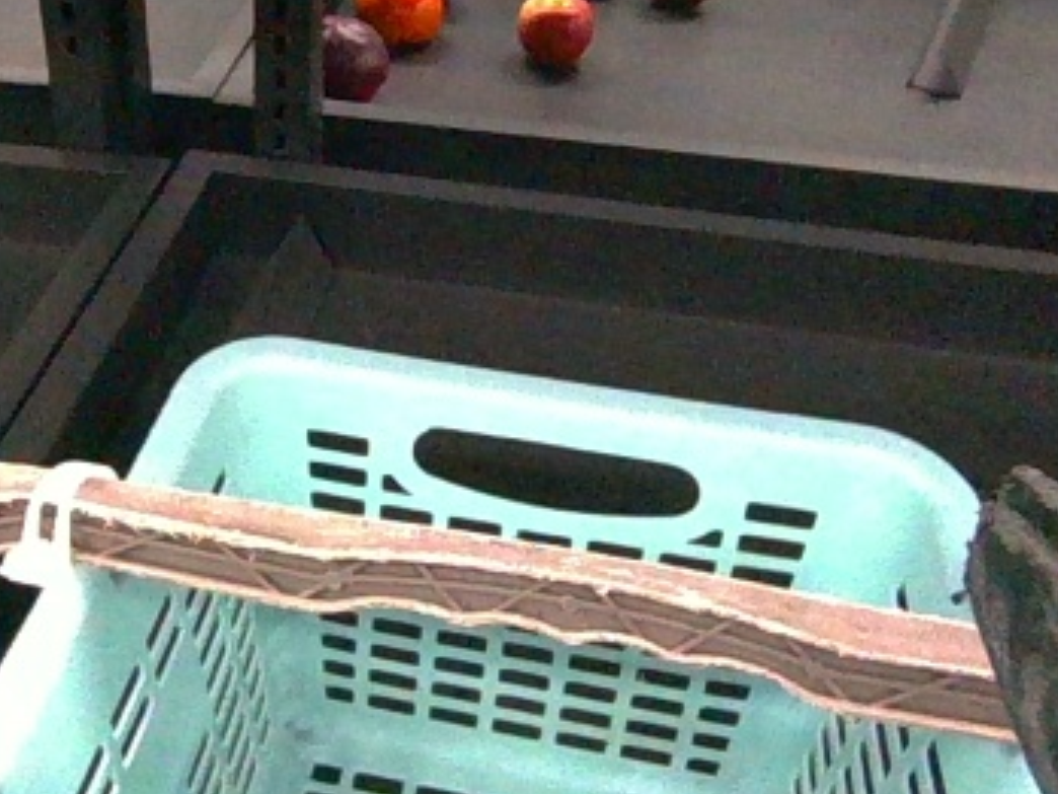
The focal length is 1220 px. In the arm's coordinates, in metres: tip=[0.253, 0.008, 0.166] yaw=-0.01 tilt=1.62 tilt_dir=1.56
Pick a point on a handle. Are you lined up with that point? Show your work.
Handle: at (515, 573)
Spot straight below the gripper: below the image
Gap right in the image ≈ 0.024 m
Gap up in the image ≈ 0.098 m
Image right, in the arm's axes = (cos(yaw), sin(yaw)) = (cos(-0.01), sin(-0.01)) = (1.000, -0.010)
Image up, in the arm's axes = (-sin(yaw), cos(yaw)) = (0.010, 1.000)
Move = gap right × image right + gap up × image up = 0.024 × (1.000, -0.010) + 0.098 × (0.010, 1.000) = (0.025, 0.098) m
Goal = tip + move = (0.253, 0.008) + (0.025, 0.098) = (0.278, 0.106) m
Distance to move = √(0.025² + 0.098²) = 0.101 m
Lined up (within 0.02 m)? 0.101 ≥ 0.02, so no
